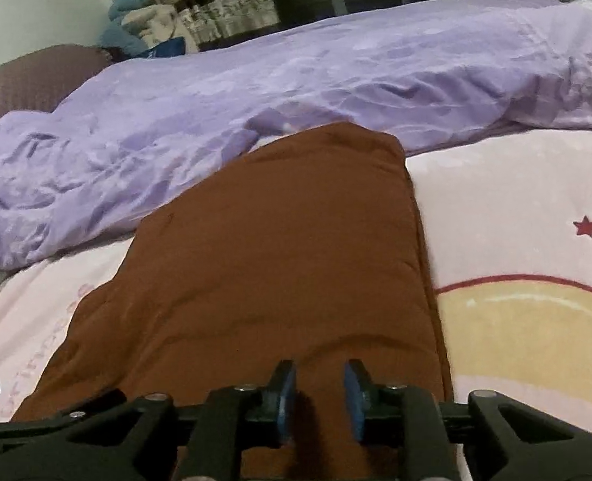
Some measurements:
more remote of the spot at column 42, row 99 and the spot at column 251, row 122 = spot at column 42, row 99
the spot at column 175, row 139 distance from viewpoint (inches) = 26.4
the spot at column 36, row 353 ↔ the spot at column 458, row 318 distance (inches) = 18.4
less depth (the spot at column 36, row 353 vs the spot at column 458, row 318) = spot at column 458, row 318
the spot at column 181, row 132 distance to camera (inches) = 27.8
